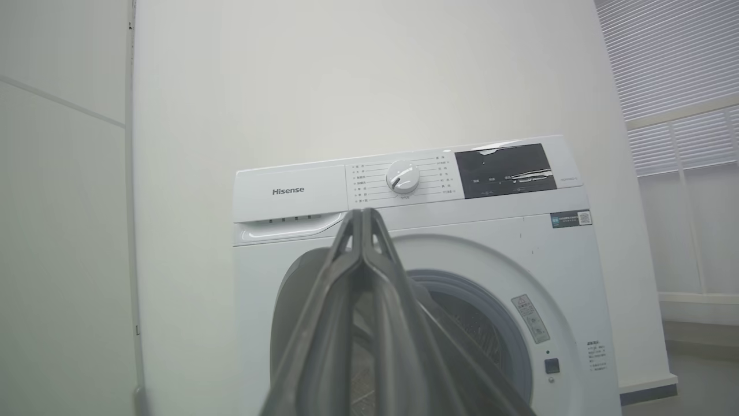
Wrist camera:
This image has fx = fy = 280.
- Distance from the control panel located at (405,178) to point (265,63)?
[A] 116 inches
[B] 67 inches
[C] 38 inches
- [C]
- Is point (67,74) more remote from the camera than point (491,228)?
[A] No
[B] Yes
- [B]
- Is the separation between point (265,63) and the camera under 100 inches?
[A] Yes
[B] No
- [A]
